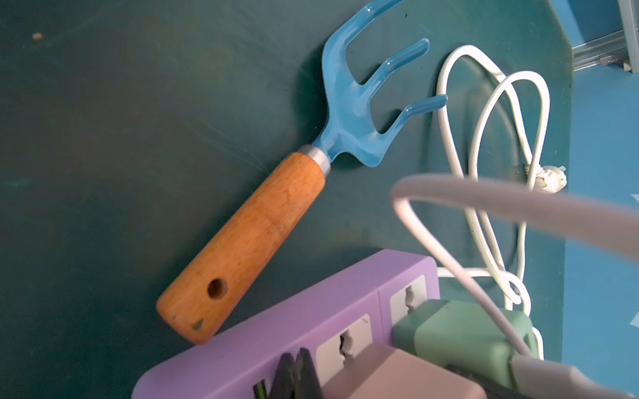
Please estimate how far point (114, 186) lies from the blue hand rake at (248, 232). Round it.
I get 5 cm.

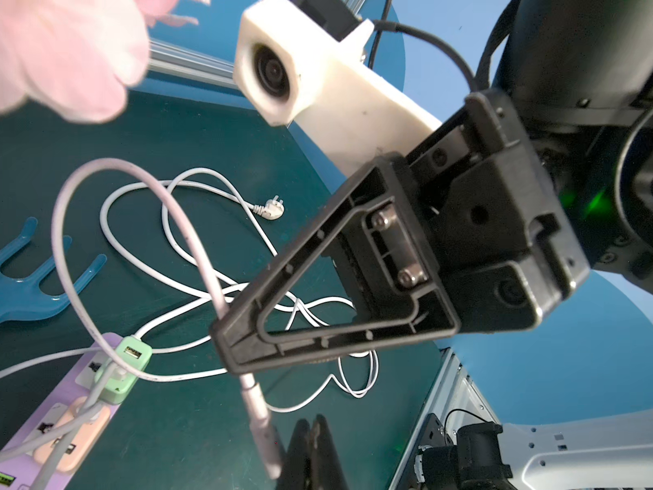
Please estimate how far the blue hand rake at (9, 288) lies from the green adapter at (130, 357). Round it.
I get 13 cm.

